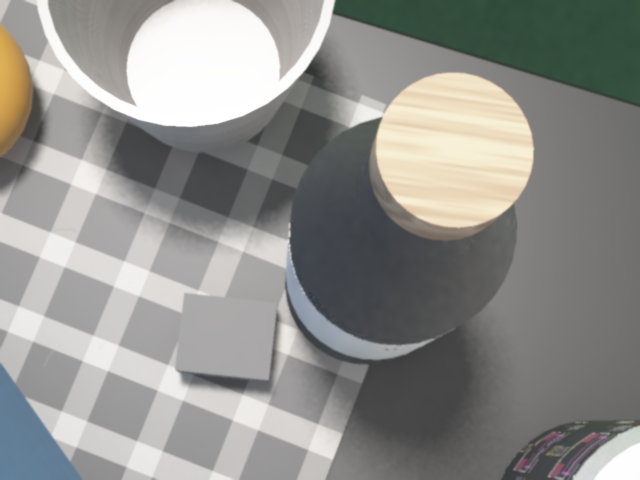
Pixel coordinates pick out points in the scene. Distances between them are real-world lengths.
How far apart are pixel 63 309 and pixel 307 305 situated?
0.133 meters

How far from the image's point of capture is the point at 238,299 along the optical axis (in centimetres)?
44.3

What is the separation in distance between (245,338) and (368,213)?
17.8 cm

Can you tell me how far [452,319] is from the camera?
0.320 meters

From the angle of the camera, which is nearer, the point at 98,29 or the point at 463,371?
the point at 98,29

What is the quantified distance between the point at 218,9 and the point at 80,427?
0.164 m

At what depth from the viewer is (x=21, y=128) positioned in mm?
442

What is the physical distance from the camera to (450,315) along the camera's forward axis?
0.317 meters

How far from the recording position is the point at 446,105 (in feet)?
0.782

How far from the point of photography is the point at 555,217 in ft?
1.557

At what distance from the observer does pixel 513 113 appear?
0.239 metres

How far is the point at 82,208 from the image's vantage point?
466 mm

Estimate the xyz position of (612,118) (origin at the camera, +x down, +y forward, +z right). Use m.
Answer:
(-0.047, 0.481, 0.113)

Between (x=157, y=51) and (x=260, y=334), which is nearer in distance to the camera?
(x=260, y=334)

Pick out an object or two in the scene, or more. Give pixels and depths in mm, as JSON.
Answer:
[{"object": "block", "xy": [226, 337], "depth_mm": 441}]

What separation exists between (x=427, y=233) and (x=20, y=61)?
23.5 cm

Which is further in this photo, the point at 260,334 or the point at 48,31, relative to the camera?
the point at 260,334

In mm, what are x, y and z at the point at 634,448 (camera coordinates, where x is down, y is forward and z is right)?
(59, 353, 89)
